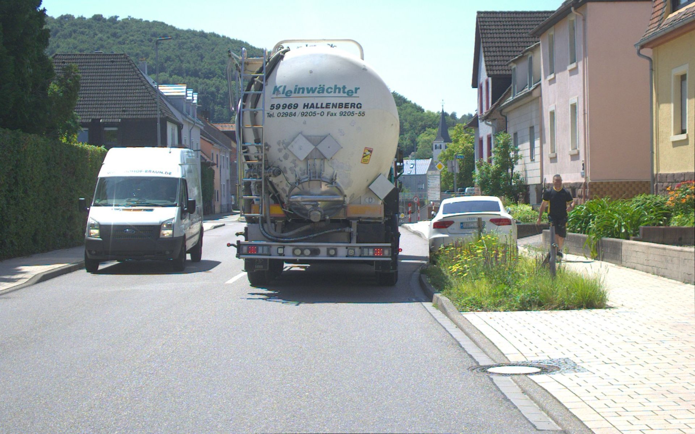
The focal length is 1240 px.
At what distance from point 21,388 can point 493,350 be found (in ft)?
14.8

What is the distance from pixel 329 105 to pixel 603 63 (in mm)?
22832

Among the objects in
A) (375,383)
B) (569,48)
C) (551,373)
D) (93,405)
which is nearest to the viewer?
(93,405)

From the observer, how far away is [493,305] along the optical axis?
613 inches

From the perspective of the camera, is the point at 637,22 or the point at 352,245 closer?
the point at 352,245

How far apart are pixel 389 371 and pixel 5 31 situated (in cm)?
1984

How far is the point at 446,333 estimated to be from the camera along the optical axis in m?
13.5

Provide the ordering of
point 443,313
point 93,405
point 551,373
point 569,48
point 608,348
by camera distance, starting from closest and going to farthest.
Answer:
point 93,405 → point 551,373 → point 608,348 → point 443,313 → point 569,48

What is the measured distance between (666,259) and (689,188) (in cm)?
492

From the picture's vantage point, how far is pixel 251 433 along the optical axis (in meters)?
7.91

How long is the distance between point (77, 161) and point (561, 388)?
2474cm

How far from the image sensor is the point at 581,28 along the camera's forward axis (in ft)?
137

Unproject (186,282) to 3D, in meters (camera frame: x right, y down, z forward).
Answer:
(-2.76, 1.20, 21.61)

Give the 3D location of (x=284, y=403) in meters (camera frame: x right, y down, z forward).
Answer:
(-0.44, 1.38, 9.00)

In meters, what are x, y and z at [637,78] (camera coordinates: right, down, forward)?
(9.20, -4.20, 39.07)

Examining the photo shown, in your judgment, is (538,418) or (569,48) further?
(569,48)

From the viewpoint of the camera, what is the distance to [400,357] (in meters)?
11.6

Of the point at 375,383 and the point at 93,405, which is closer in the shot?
the point at 93,405

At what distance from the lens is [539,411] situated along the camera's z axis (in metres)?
8.59

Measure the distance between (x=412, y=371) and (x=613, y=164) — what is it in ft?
97.3

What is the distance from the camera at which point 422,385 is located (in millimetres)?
9907

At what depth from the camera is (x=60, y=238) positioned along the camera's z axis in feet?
102

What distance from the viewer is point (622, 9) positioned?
39.0 m
